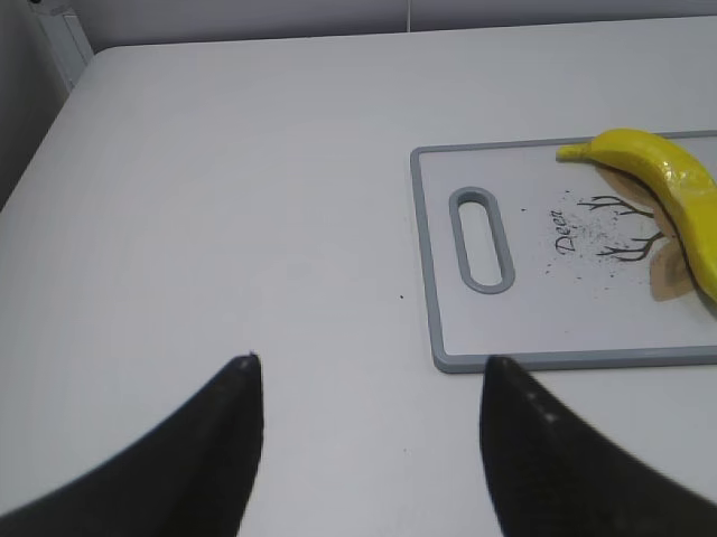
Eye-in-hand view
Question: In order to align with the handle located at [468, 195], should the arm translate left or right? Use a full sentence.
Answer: To reach the handle located at [468, 195], the hand has to go right.

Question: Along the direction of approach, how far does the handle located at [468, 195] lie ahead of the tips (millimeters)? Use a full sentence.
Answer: Along the tool axis, the handle located at [468, 195] sits beyond the tool tip by 351 millimeters.

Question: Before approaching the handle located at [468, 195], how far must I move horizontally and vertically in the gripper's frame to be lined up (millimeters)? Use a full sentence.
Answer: To line the gripper up with the handle located at [468, 195] in its own frame, it should move 86 millimeters to the right and 45 millimeters down.

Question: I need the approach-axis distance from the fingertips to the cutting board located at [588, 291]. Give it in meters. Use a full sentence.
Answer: In the gripper's forward direction, the gap from the tips to the cutting board located at [588, 291] measures 0.260 meters.

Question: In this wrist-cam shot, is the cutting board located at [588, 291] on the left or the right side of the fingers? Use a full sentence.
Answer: With respect to the fingers, the cutting board located at [588, 291] is located on the right.

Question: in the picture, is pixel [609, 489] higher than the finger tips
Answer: No.

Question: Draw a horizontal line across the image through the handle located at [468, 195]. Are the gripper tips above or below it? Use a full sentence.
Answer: The gripper tips appear below the handle located at [468, 195] in the image.

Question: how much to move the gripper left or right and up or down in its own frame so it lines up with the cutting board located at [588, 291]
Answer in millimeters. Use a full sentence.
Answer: Aligning the claw with the cutting board located at [588, 291] in the end effector's frame takes 159 millimeters to the right and 92 millimeters down.

